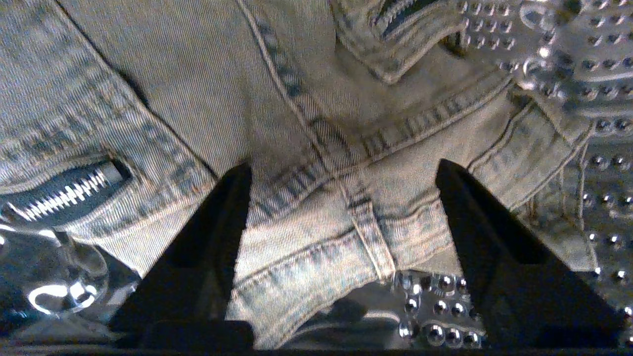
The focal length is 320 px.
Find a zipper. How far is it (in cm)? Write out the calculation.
Location: (65, 198)
Edges: (59, 174), (75, 219)
Size in the image = √((75 - 59)² + (219 - 174)²) = 48 px
Physical size ≈ 1.7 cm
Distance from the camera = focal length × physical size / size in the image = 320 × 1.7 / 48 = 11.3 cm
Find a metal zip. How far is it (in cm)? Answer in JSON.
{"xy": [82, 188], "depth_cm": 11.1}
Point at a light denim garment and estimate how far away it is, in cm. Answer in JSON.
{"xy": [343, 112], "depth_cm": 14.1}
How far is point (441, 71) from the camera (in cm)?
15.9
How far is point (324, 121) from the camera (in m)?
0.137
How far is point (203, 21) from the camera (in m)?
0.118
